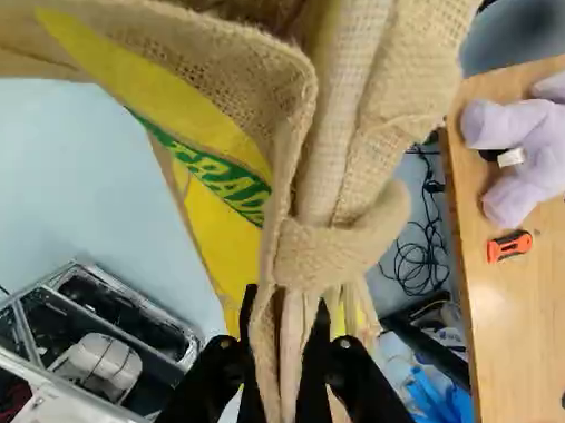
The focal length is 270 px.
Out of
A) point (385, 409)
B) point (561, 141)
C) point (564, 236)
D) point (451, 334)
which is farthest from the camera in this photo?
point (451, 334)

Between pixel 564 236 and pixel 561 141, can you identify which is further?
pixel 564 236

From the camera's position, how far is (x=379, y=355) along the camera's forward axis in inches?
52.85

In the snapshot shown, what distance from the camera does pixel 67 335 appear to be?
0.612 metres

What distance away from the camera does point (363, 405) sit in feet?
0.314

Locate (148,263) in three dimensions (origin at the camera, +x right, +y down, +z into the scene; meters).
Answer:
(-0.515, 0.201, 1.015)

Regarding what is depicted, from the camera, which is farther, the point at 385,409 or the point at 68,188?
the point at 68,188

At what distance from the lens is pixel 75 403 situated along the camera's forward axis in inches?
16.86

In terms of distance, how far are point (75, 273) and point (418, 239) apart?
1443 mm

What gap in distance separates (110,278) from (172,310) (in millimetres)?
257

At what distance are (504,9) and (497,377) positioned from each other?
44.45 inches

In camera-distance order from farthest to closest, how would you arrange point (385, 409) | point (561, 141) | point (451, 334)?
point (451, 334)
point (561, 141)
point (385, 409)

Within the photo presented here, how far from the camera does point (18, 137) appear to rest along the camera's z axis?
872mm

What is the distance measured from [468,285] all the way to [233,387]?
1.890ft

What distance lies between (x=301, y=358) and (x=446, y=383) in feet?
6.332

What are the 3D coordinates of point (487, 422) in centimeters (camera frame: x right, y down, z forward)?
(50.3, 51.6, 59.9)

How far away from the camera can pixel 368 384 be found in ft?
0.327

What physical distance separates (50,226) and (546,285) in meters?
1.457

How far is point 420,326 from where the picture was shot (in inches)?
52.16

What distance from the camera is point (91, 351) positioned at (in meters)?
0.568

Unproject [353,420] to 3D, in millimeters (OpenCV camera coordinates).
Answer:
(30, 88, 105)

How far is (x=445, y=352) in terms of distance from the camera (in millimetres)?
1021

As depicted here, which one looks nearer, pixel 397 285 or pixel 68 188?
pixel 68 188
